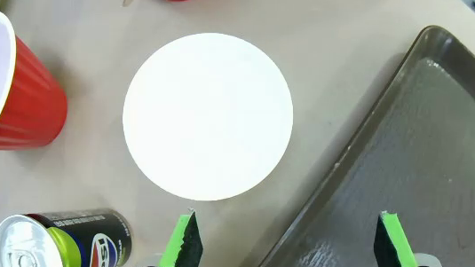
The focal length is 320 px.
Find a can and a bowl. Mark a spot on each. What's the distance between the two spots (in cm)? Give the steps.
Can: pixel (58, 253), depth: about 12.0 cm
Bowl: pixel (208, 116), depth: about 20.4 cm
Offset across the image: about 9.0 cm
Depth offset = 20.4 - 12.0 = 8.4 cm
Distance = sqrt(offset across the image^2 + depth offset^2) = sqrt(9.0^2 + 8.4^2) = 12.3 cm
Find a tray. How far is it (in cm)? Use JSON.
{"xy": [457, 178], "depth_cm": 26.8}
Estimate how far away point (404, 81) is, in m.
0.276
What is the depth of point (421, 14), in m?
0.294
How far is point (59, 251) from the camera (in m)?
0.121
